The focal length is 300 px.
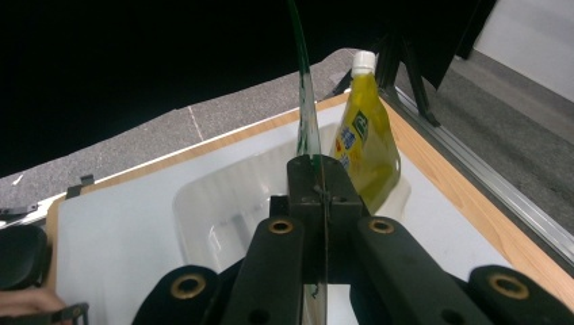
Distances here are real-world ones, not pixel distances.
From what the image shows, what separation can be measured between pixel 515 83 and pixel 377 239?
181.7 centimetres

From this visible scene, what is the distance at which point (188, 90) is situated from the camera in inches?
49.30

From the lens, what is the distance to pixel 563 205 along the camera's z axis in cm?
106.1

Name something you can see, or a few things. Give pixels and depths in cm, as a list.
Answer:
- yellow spouted pouch (364, 136): 25.9 cm

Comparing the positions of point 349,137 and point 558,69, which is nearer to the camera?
point 349,137

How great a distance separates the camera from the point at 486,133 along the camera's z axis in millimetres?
1301

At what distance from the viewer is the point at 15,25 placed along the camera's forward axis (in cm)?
79.3

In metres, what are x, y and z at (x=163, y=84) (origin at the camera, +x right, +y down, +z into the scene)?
(-0.493, -0.310, 1.174)

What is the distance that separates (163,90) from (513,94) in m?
1.637

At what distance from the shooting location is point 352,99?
269 mm

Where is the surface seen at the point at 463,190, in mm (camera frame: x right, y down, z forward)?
(257, 41, 425)

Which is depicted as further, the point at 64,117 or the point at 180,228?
the point at 64,117

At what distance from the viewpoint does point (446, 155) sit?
1251 millimetres

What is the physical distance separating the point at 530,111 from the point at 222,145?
1.523 metres

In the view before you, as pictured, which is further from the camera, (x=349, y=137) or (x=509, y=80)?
(x=509, y=80)

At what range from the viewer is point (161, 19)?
3.249ft

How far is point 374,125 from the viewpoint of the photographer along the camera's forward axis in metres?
0.244

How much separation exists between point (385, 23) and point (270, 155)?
4.094ft
